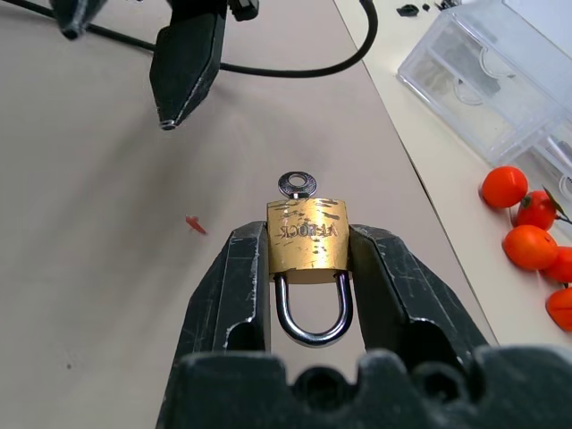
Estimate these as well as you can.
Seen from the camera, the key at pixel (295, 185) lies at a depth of 11 centimetres.
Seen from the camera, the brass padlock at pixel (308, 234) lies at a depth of 10 centimetres.
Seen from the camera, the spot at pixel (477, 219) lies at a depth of 33 centimetres.
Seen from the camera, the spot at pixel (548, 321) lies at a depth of 29 centimetres.
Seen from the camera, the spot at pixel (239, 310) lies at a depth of 6 centimetres.
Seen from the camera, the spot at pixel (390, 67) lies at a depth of 43 centimetres.
